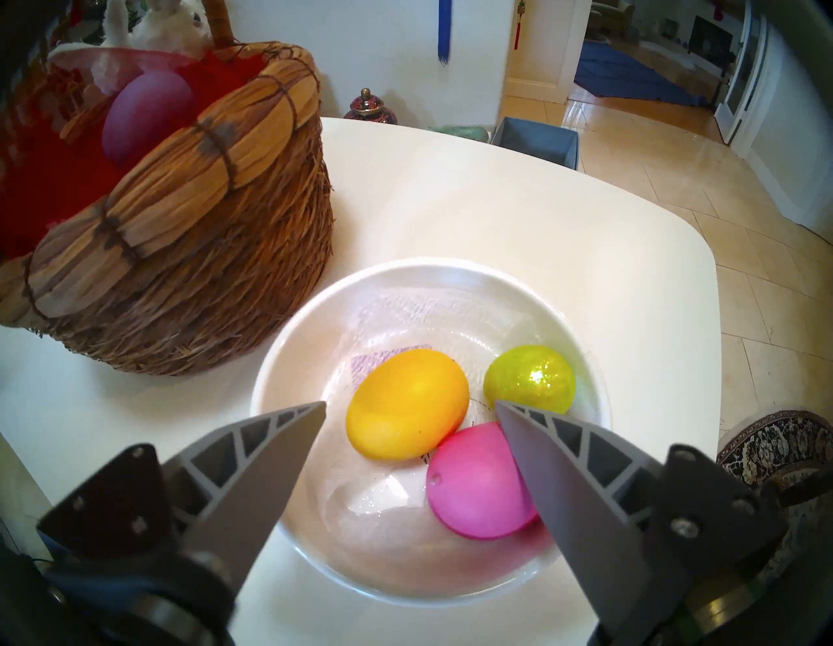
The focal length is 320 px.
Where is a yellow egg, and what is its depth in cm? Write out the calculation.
Position in the image: (412, 400)
Endpoints: (357, 450), (456, 362)
Size in pixels = sqrt((456 - 357)^2 + (450 - 362)^2) = 132 px
True size ≈ 5.2 cm
Depth = focal length * true size / size in pixels = 320 * 5.2 / 132 = 12.6 cm
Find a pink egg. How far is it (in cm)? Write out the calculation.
Position in the image: (475, 490)
Endpoints: (452, 436), (496, 538)
Size in pixels = sqrt((496 - 452)^2 + (538 - 436)^2) = 111 px
True size ≈ 3.7 cm
Depth = focal length * true size / size in pixels = 320 * 3.7 / 111 = 10.7 cm
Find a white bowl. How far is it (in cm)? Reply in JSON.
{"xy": [458, 308], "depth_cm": 16.5}
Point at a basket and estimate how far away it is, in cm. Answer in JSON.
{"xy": [174, 274], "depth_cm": 11.4}
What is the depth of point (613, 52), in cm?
301.1
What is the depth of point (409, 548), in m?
0.12
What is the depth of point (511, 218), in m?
0.25
